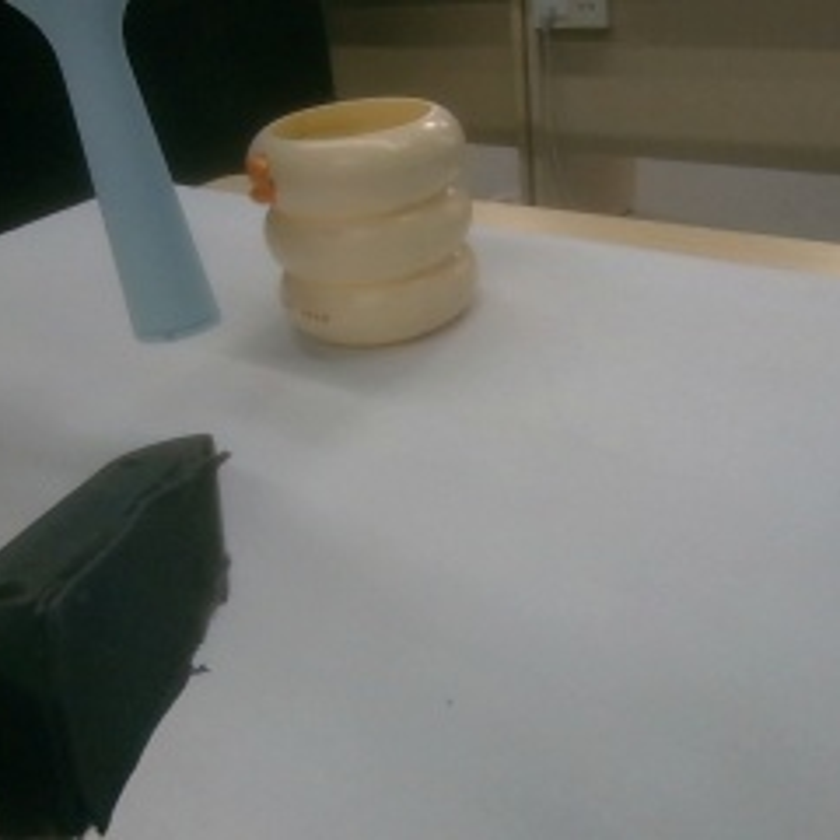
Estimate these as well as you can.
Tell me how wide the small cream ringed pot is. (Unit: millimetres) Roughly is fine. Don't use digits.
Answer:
ninety-six millimetres
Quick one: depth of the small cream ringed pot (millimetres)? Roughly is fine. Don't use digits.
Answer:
three hundred thirty-nine millimetres
